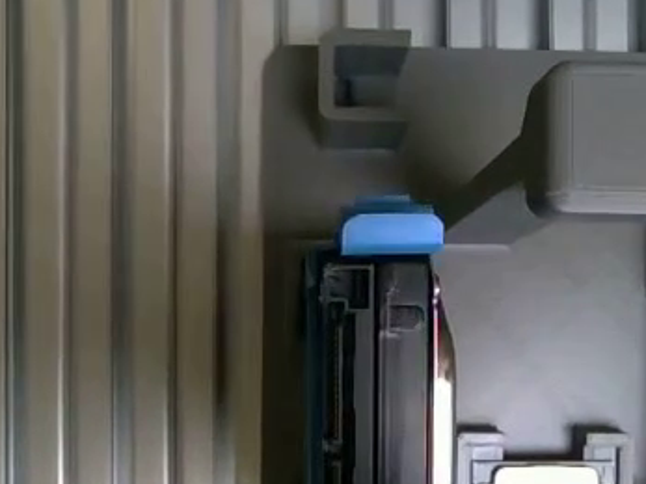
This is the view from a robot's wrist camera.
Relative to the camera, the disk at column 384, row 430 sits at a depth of 12.0 centimetres.
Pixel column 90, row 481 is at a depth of 26.7 centimetres.
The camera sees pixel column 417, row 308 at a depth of 12.2 centimetres.
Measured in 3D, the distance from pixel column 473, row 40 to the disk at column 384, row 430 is 20.5 centimetres.
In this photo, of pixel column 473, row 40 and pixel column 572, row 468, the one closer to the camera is pixel column 572, row 468.
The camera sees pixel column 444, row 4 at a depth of 29.0 centimetres.
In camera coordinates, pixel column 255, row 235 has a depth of 27.7 centimetres.
